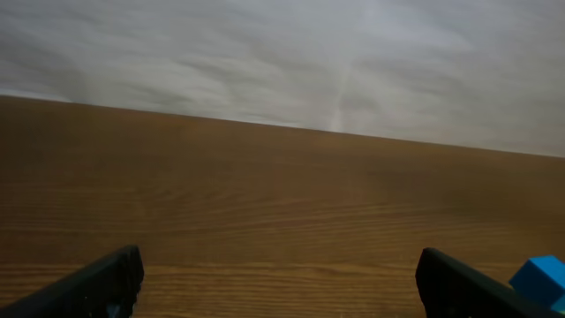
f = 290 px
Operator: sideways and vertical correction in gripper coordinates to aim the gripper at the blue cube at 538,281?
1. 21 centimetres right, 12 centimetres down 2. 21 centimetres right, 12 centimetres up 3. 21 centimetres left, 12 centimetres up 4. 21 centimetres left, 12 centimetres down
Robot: 1.
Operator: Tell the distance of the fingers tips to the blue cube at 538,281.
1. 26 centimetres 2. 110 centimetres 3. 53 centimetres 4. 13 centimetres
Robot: 1.
